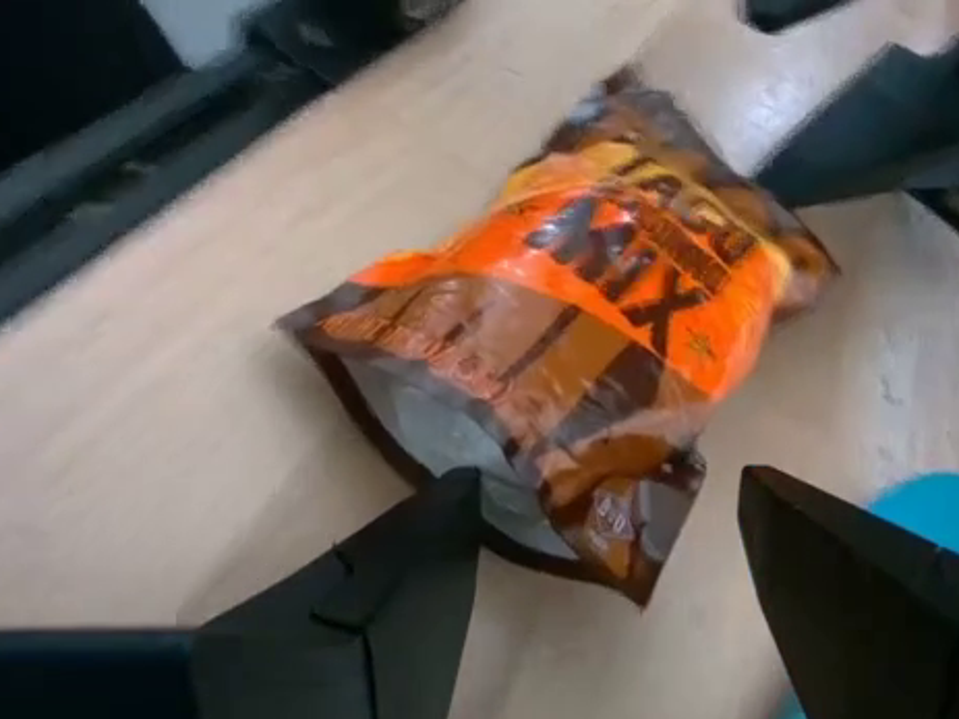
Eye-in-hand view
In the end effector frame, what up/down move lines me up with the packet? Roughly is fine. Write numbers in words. Up by twenty-four millimetres
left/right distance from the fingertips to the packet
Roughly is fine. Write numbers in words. Left by twelve millimetres
